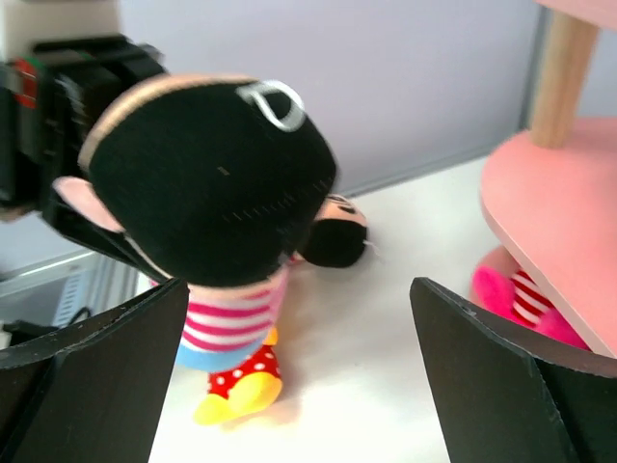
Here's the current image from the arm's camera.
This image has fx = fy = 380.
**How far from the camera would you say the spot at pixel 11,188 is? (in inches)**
~7.4 inches.

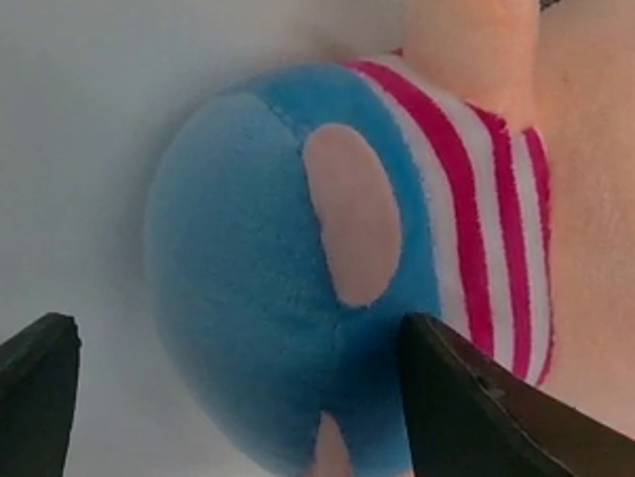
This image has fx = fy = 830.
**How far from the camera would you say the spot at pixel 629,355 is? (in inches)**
~6.7 inches.

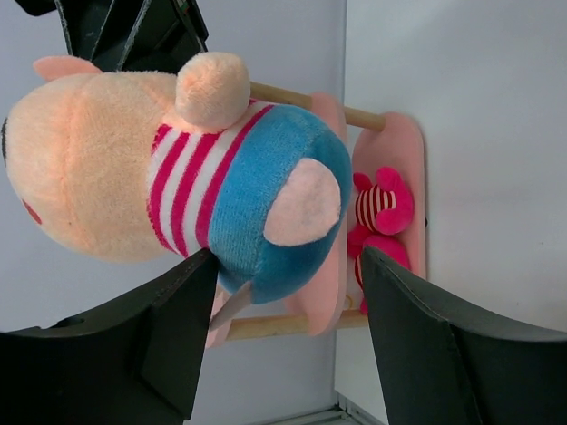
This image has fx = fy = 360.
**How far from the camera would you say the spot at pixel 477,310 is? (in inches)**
~3.3 inches.

